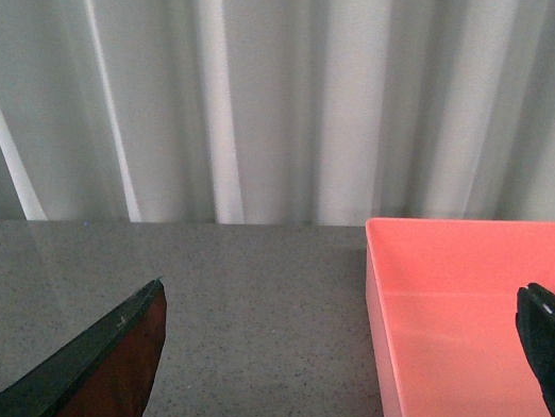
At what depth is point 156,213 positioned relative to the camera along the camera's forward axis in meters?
0.683

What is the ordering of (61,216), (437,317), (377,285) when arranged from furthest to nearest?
(61,216), (437,317), (377,285)

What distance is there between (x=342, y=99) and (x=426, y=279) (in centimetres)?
25.9

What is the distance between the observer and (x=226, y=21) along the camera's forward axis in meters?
0.499

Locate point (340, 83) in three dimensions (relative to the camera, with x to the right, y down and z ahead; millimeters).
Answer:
(84, -167, 557)

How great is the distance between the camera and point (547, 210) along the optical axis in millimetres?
628

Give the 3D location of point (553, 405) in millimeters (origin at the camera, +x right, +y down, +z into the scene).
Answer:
(57, 41, 85)

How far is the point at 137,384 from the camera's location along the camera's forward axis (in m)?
0.089

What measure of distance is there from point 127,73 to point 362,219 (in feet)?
1.308

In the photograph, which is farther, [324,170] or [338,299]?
[324,170]

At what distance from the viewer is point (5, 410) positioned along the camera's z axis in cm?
6.5

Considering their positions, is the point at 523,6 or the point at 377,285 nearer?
the point at 377,285

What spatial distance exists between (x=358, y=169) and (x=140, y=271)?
337mm

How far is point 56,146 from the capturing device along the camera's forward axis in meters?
0.645

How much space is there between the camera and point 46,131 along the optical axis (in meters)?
0.627

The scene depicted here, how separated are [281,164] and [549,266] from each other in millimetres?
380

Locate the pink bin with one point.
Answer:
(469, 311)

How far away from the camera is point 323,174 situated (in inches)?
25.36
